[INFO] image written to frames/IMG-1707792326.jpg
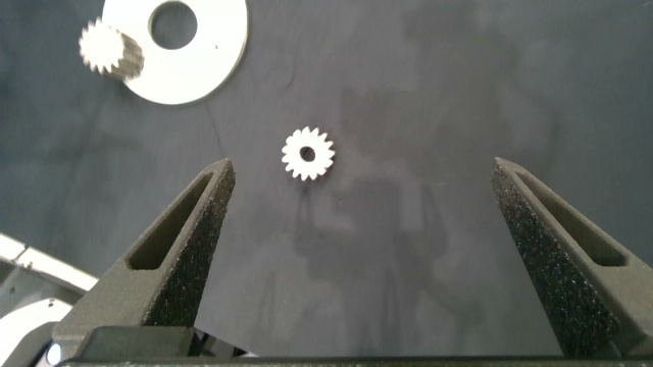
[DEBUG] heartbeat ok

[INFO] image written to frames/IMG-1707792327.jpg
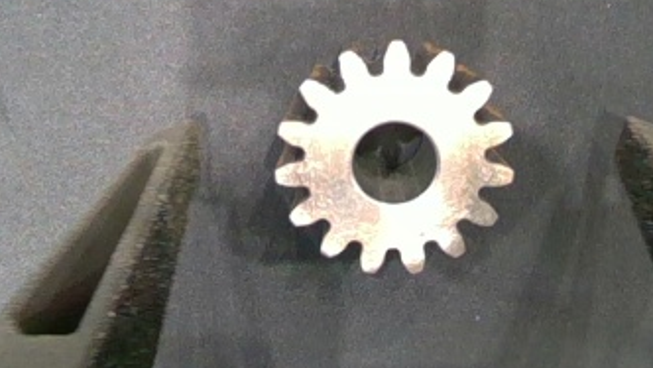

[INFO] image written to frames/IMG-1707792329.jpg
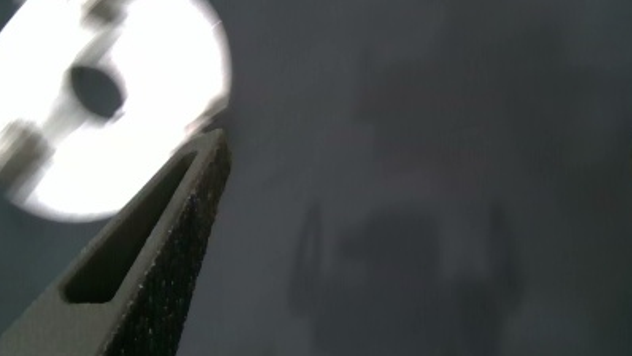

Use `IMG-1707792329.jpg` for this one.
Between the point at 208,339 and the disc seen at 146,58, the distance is 171 mm.
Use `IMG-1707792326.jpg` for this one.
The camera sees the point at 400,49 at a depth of 287 mm.
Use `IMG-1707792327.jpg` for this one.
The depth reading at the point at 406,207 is 112 mm.
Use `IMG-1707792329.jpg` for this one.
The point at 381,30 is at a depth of 311 mm.
